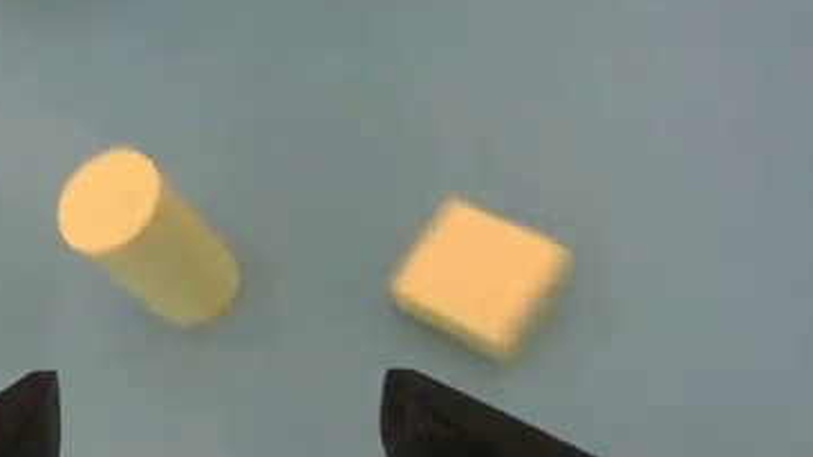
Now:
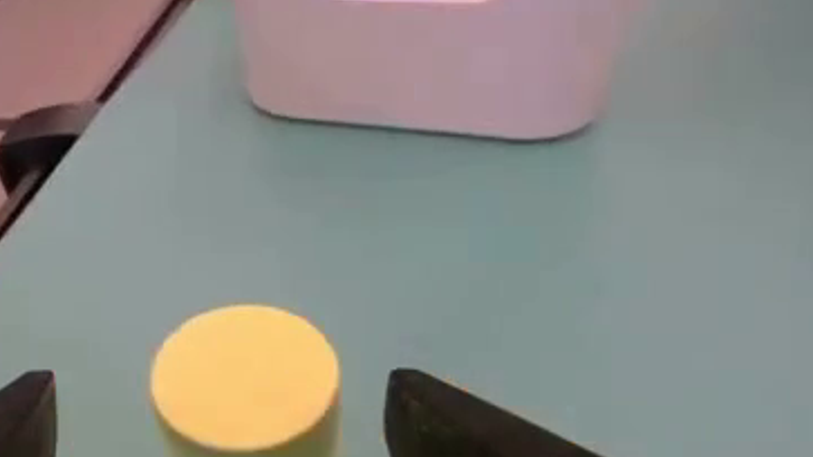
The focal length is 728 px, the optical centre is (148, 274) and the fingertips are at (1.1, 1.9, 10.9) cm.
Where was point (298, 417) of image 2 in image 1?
[149, 212]
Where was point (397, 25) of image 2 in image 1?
out of view
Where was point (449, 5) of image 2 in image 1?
out of view
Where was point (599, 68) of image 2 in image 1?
out of view
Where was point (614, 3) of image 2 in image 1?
out of view
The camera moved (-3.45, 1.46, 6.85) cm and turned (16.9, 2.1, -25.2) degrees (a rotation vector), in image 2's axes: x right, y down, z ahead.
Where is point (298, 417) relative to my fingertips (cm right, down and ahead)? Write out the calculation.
In image 1: (149, 212)
Lens distortion: small
Without the rotation = (149, 212) rotated by (-16.9, -2.1, 25.2) degrees = (102, 423)
Disparity in x = 102 - 298 = -196 px
Pixels from centre = 102 - 148 = -46 px
Depth = (focal length * move right - pixels from centre * move ahead) / disparity = (728 * (-3.45) - (-46) * 6.85) / (-196) = (-2511.6 - (-315.1)) / (-196) = -2196.5 / (-196) = 11.2 cm
Right of the camera = (x - centre x) * depth / focal length = (298 - 148) * 11.2 / 728 = 2.3 cm
Down from the camera = (y - centre y) * depth / focal length = (417 - 274) * 11.2 / 728 = 2.2 cm
From the fingertips = (right, down, depth) - fingertips = (2.3, 2.2, 11.2) - (1.1, 1.9, 10.9) = (1.2, 0.3, 0.3) cm
Between the fingers? yes
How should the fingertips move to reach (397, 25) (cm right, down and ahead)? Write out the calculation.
In image 1: out of view, so can't triangulate
Depth by eye: about 23.2 cm
Right of the camera = (x - centre x) * depth / focal length = (397 - 148) * 23.2 / 728 = 7.9 cm
Down from the camera = (y - centre y) * depth / focal length = (25 - 274) * 23.2 / 728 = -7.9 cm
From the fingertips = (right, down, depth) - fingertips = (7.9, -7.9, 23.2) - (1.1, 1.9, 10.9) = (6.8, -9.8, 12.3) cm
Between the fingers? no
